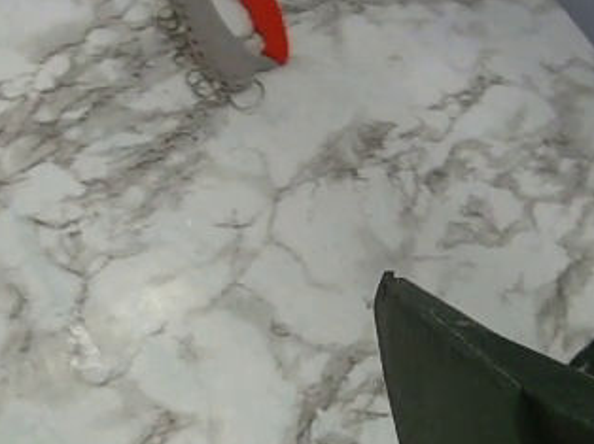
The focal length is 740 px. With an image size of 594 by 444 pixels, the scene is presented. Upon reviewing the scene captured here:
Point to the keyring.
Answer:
[220,4]

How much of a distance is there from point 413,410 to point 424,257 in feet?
1.295

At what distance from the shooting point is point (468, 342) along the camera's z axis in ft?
0.367

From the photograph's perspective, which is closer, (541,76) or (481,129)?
(481,129)

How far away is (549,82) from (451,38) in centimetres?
10.4

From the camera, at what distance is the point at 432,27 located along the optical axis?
2.109 feet

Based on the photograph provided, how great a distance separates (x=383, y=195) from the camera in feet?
1.733

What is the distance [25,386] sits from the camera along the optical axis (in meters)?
0.356

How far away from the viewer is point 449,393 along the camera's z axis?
0.114 metres

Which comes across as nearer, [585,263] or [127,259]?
[127,259]

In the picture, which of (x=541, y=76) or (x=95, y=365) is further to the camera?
(x=541, y=76)

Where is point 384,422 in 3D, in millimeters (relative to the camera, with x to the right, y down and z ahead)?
(50, 118, 449)

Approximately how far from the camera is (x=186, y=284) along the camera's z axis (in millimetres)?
424

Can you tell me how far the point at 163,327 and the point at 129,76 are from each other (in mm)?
169

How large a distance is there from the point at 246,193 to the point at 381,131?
0.134 meters

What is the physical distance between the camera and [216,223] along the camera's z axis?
452 mm

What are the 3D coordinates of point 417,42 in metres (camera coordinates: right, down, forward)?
(0.097, -0.148, 0.624)

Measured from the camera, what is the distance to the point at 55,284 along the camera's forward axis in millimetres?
386
